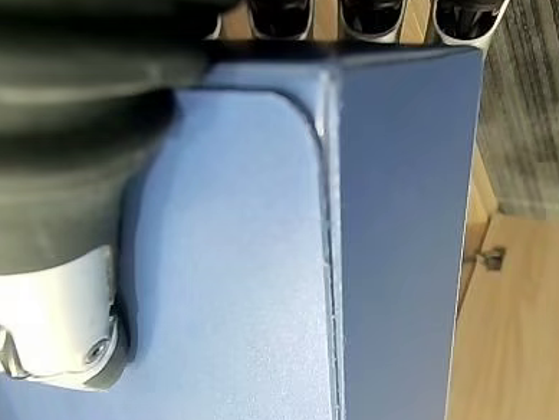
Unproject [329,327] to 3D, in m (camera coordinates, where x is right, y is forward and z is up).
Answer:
(0.009, 0.078, -0.020)

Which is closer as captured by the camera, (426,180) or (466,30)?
(426,180)

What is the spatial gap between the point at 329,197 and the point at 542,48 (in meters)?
0.753

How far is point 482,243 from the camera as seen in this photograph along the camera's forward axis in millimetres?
751

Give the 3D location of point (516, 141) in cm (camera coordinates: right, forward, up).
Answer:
(41.4, 80.1, 12.0)

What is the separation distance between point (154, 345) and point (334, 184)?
0.055 metres

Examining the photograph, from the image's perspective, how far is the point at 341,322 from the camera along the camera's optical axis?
7.8 centimetres

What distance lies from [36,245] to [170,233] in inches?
0.82

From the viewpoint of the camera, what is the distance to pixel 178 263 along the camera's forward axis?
3.31 inches

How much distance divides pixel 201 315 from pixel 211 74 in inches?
1.79

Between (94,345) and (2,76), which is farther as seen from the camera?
(94,345)

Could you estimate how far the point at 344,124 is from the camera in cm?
6.6

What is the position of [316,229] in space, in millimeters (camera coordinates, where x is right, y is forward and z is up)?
(6, 71, -3)

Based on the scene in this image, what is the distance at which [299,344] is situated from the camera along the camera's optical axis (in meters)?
0.081

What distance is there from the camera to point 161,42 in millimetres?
61

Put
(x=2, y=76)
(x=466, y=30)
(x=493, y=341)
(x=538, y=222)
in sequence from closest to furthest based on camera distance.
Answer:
(x=2, y=76) < (x=466, y=30) < (x=493, y=341) < (x=538, y=222)

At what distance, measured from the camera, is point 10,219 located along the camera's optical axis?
0.065 m

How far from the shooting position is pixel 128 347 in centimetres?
9.8

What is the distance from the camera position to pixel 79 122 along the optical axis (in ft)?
0.206

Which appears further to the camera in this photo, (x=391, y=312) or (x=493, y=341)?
(x=493, y=341)

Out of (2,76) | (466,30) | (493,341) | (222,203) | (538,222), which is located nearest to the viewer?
(2,76)

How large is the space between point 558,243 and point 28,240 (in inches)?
31.83

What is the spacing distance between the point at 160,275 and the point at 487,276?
0.714m
